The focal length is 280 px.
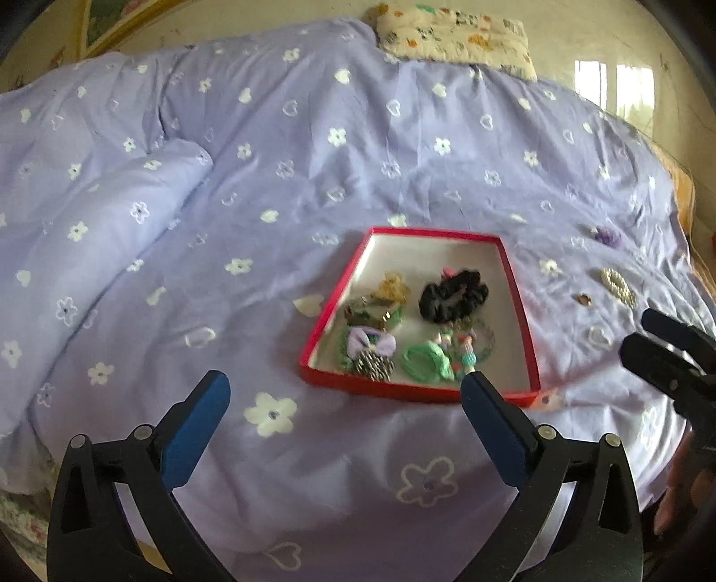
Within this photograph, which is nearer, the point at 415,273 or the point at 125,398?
the point at 125,398

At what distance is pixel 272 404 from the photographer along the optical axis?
0.215 metres

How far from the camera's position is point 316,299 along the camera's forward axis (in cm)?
33.5

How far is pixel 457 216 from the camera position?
472 millimetres

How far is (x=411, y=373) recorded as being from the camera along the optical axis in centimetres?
24.0

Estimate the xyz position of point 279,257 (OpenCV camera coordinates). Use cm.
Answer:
(-9.8, -5.6, 40.7)

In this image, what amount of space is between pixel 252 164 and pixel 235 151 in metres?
0.072

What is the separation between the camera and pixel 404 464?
0.159m

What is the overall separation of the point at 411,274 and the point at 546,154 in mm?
538

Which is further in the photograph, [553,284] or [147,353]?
[553,284]

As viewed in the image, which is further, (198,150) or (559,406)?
(198,150)

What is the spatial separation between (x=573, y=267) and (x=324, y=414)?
43.6 centimetres

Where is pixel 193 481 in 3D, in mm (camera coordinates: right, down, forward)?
(-124, 152, 162)

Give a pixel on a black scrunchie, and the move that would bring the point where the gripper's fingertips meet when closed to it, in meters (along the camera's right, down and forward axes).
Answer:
(452, 293), offset (0.127, -0.036, 0.179)

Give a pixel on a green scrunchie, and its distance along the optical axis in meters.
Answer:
[425,361], 0.246 meters

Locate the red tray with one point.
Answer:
(522,314)

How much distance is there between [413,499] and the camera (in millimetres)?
140

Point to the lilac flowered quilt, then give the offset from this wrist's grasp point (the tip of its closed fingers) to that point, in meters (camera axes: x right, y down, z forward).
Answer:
(313, 170), offset (-0.068, -0.307, 0.433)

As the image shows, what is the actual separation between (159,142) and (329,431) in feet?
2.782

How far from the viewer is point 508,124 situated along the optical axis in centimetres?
50.2

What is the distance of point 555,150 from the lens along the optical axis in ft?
1.542

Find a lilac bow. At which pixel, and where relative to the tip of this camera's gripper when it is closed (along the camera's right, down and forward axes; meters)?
(372, 343), offset (0.026, 0.011, 0.128)

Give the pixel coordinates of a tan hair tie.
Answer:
[394,284]
